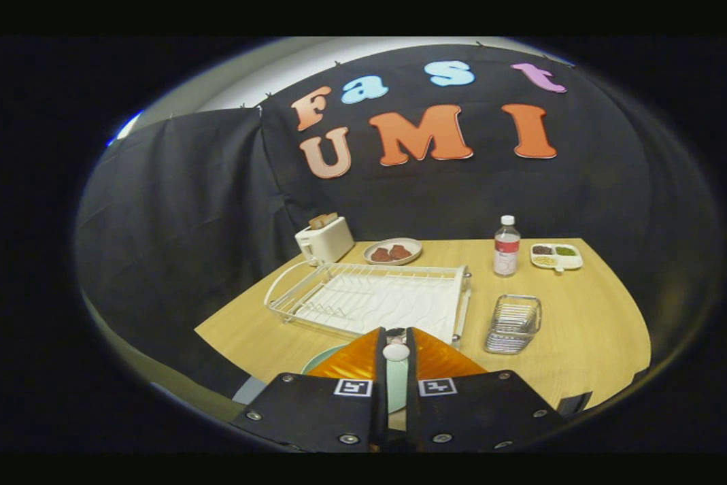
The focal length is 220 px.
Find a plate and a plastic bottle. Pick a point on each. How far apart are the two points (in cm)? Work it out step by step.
Plate: at (412, 245), depth ≈ 74.4 cm
Plastic bottle: at (506, 235), depth ≈ 44.7 cm
Gap across the image ≈ 18.3 cm
Depth gap = 74.4 − 44.7 = 29.7 cm
Distance = √(gap across the image² + depth gap²) = √(18.3² + 29.7²) = 34.9 cm
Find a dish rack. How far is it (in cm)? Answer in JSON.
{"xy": [351, 298], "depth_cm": 53.5}
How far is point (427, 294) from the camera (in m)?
0.490
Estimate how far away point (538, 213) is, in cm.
61.1
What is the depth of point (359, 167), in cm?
77.7
